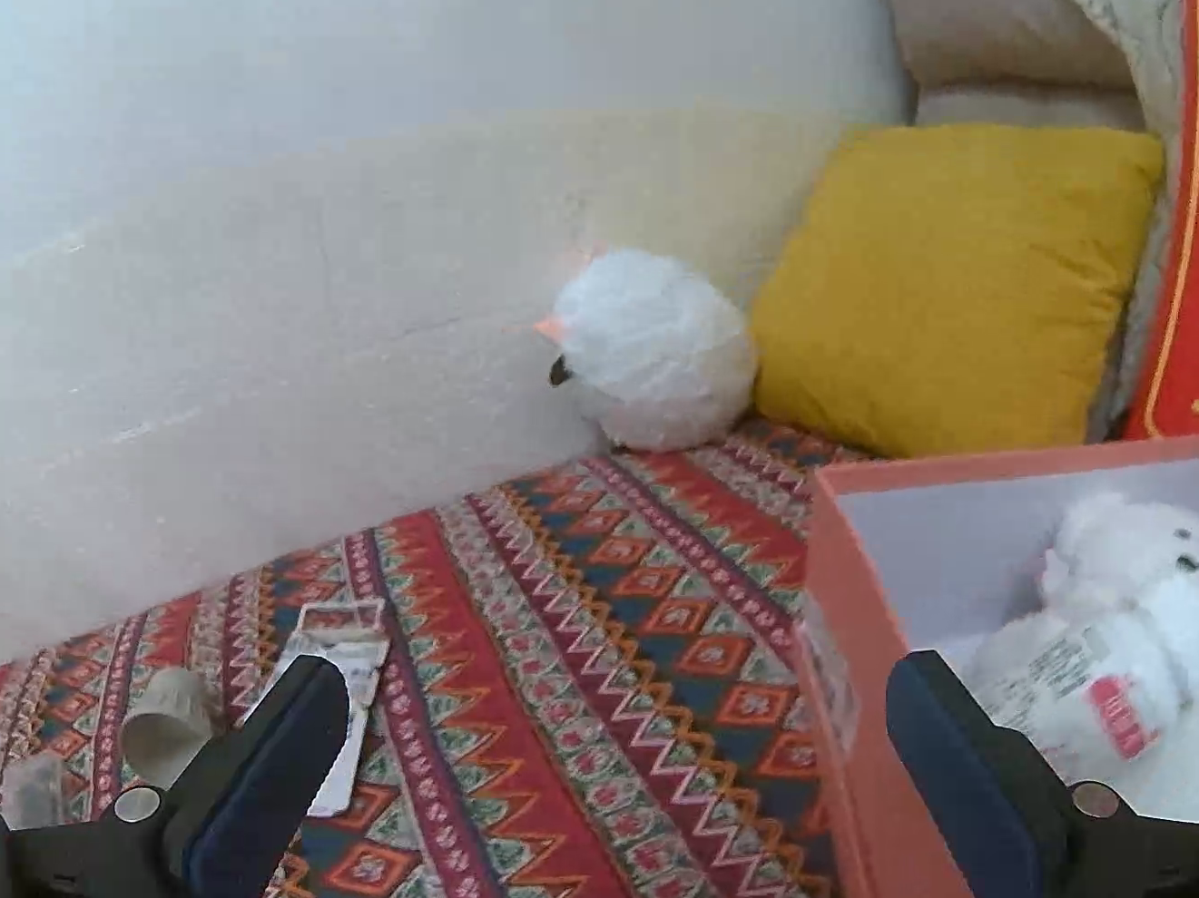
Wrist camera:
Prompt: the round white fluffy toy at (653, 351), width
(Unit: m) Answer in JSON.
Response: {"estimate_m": 0.189}

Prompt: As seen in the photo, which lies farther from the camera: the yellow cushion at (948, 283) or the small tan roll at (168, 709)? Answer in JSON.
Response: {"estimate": "yellow cushion"}

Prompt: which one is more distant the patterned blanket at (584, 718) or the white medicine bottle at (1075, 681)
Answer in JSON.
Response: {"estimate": "patterned blanket"}

